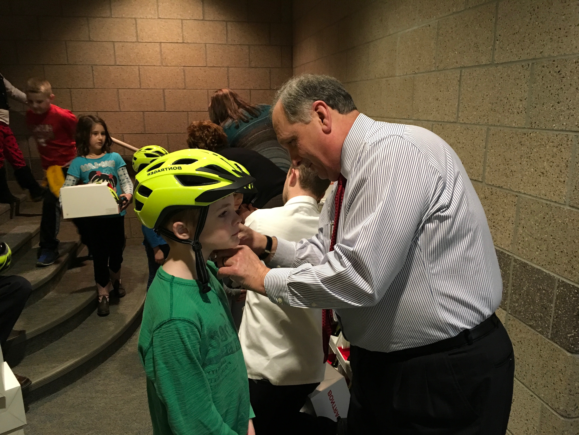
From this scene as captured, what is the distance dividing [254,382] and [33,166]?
4.97 meters

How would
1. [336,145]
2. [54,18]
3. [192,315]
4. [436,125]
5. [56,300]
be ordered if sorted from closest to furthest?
[192,315]
[336,145]
[436,125]
[56,300]
[54,18]

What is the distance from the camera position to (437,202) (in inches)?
45.8

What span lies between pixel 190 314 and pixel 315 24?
4.37 meters

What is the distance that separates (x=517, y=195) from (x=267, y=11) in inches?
191

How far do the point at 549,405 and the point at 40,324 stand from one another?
3.28 meters

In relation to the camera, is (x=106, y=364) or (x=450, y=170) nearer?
(x=450, y=170)

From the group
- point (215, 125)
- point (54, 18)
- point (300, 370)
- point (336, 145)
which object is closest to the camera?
point (336, 145)

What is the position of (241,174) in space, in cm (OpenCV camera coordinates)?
(-14, -13, 125)

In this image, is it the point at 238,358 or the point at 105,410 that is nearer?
the point at 238,358

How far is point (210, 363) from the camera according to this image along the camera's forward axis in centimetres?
117

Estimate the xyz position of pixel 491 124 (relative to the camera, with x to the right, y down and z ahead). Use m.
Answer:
(0.91, -0.42, 1.89)

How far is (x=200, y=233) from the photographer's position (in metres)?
1.21

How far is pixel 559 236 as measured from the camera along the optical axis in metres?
1.57

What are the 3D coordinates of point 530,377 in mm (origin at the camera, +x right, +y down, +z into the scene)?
(1039, 687, 1796)

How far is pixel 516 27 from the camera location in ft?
5.67

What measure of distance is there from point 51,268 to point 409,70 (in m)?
3.47

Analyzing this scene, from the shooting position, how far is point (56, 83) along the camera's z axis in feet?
17.3

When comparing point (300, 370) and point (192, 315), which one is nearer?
point (192, 315)

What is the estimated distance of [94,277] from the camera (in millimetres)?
3971

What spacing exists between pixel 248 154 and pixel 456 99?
139 cm

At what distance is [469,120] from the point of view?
2045 millimetres

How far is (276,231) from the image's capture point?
1738 millimetres
